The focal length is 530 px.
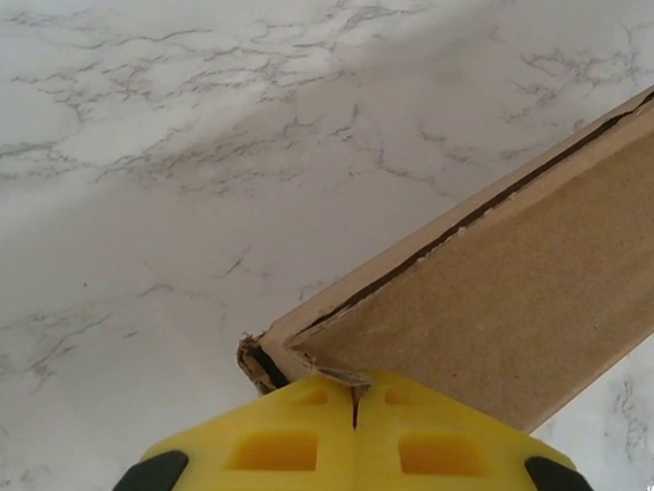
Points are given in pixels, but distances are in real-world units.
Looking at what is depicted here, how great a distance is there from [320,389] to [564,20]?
0.39m

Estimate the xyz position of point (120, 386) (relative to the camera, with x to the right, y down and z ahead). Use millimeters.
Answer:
(-100, 69, 262)

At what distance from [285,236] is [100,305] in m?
0.10

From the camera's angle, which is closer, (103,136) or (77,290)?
(77,290)

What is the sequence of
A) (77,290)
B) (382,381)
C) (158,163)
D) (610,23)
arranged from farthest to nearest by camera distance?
(610,23) > (158,163) > (77,290) > (382,381)

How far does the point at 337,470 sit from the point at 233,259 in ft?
0.77

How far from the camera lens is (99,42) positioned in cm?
33.7

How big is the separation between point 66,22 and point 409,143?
233 millimetres

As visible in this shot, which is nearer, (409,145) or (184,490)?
(184,490)

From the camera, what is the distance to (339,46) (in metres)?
0.35

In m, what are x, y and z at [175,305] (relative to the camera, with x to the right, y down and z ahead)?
(-0.078, 0.031, 0.279)

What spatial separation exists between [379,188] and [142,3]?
20.3 cm

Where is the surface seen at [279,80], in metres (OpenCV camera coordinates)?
(-0.030, -0.105, 0.336)

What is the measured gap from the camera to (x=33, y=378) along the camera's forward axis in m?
0.26

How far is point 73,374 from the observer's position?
0.863 ft

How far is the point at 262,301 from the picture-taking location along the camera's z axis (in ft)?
0.93

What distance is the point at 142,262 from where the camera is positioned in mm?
286

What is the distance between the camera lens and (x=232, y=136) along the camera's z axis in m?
0.32

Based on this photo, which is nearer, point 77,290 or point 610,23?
point 77,290

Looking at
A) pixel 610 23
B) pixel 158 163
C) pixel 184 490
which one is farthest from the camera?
pixel 610 23

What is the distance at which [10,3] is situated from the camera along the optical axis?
34.3 centimetres

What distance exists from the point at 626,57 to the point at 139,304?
0.37m

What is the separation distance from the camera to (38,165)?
0.994 ft
